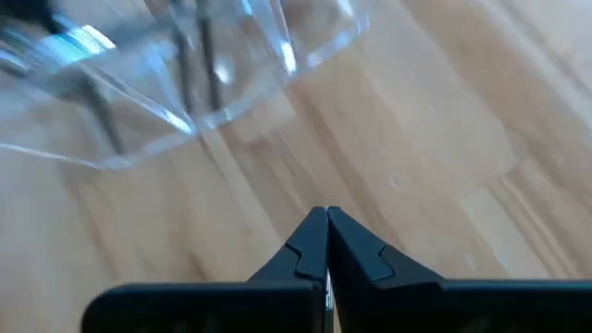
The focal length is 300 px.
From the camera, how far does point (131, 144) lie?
17.9cm

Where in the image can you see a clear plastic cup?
[167, 74]

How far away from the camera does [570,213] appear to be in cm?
14.7

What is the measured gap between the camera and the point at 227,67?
18.1cm

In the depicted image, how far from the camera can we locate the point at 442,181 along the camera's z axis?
0.513 feet

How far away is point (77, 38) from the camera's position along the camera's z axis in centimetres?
19.7

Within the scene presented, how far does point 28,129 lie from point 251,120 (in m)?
0.146

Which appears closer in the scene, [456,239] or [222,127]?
[456,239]

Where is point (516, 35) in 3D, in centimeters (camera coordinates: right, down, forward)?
(12.0, -7.3, 16.5)

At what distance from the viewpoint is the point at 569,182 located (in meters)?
0.149

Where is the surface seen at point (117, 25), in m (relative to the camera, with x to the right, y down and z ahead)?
(-0.121, -0.093, 0.195)

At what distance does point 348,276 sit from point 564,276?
135 millimetres

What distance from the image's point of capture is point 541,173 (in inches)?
5.97

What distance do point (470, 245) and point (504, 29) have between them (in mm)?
122

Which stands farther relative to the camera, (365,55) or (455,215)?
(365,55)

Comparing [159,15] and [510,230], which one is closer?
[510,230]

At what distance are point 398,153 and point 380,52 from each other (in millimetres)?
60

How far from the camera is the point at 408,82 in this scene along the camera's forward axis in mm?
168
